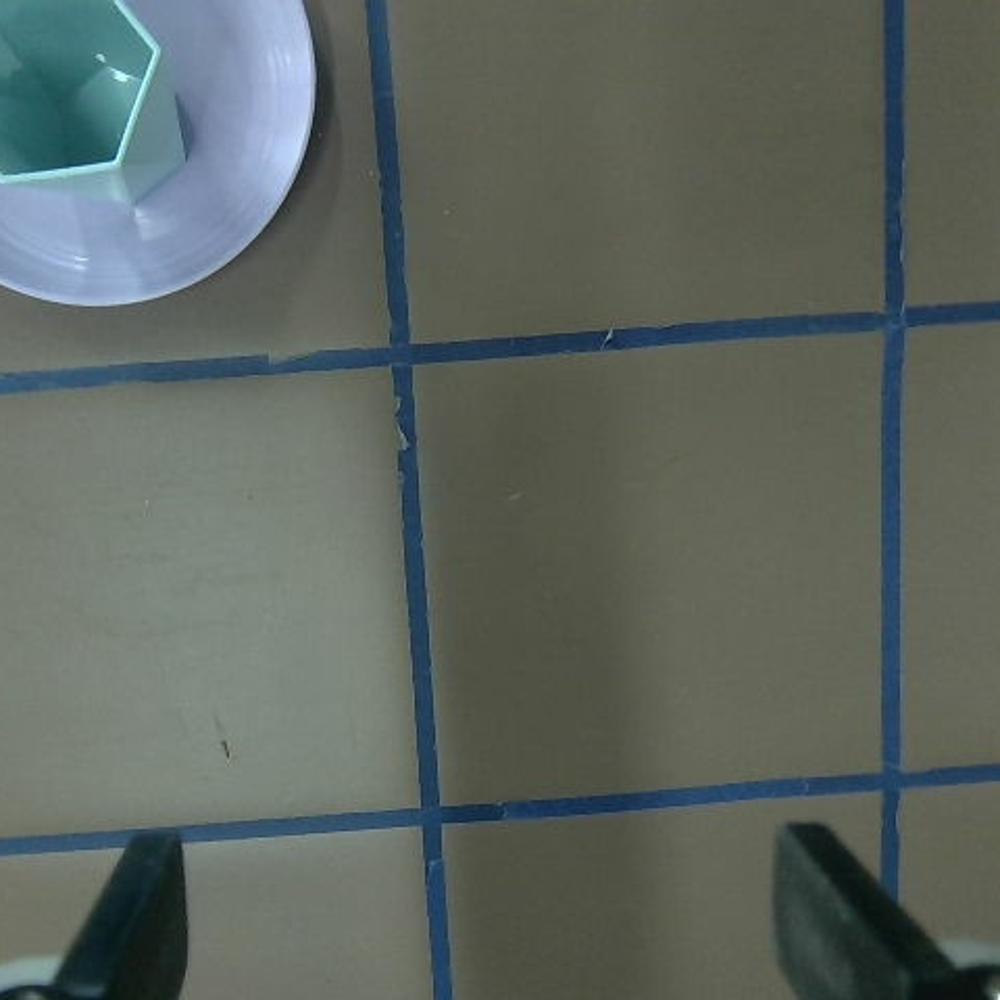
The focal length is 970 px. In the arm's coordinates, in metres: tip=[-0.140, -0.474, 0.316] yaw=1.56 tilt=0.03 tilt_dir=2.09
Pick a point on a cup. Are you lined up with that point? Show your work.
Cup: at (55, 88)
Where the gripper would land: (413, 553)
Gap right in the image ≈ -0.157 m
Gap up in the image ≈ 0.220 m
Image right, in the arm's axes = (cos(yaw), sin(yaw)) = (cos(1.56), sin(1.56)) = (0.011, 1.000)
Image up, in the arm's axes = (-sin(yaw), cos(yaw)) = (-1.000, 0.011)
Move = gap right × image right + gap up × image up = -0.157 × (0.011, 1.000) + 0.220 × (-1.000, 0.011) = (-0.222, -0.155) m
Goal = tip + move = (-0.140, -0.474) + (-0.222, -0.155) = (-0.362, -0.629) m
Distance to move = √((-0.222)² + (-0.155)²) = 0.271 m
Lined up (within 0.02 m)? 0.271 ≥ 0.02, so no
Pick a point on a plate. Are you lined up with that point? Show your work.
Plate: at (240, 53)
Where the gripper would land: (413, 553)
Gap right in the image ≈ -0.075 m
Gap up in the image ≈ 0.238 m
Image right, in the arm's axes = (cos(yaw), sin(yaw)) = (cos(1.56), sin(1.56)) = (0.011, 1.000)
Image up, in the arm's axes = (-sin(yaw), cos(yaw)) = (-1.000, 0.011)
Move = gap right × image right + gap up × image up = -0.075 × (0.011, 1.000) + 0.238 × (-1.000, 0.011) = (-0.239, -0.072) m
Goal = tip + move = (-0.140, -0.474) + (-0.239, -0.072) = (-0.379, -0.546) m
Distance to move = √((-0.239)² + (-0.072)²) = 0.250 m
Lined up (within 0.02 m)? 0.250 ≥ 0.02, so no
